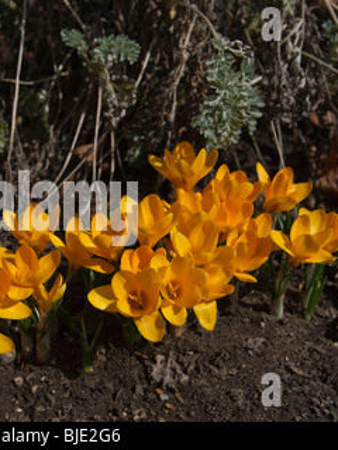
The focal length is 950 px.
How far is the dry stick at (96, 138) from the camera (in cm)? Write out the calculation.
Opposite edges: (99, 85), (94, 180)
Physical size ≈ 7.9 cm
Size in the image = √((99 − 94)² + (180 − 85)²) = 95 px
Depth = focal length × physical size / size in the image = 950 × 7.9 / 95 = 79.0 cm
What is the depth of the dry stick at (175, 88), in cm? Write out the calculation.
Opposite edges: (192, 14), (166, 147)
Physical size ≈ 10.8 cm
Size in the image = √((192 − 166)² + (147 − 14)²) = 136 px
Depth = focal length × physical size / size in the image = 950 × 10.8 / 136 = 75.4 cm
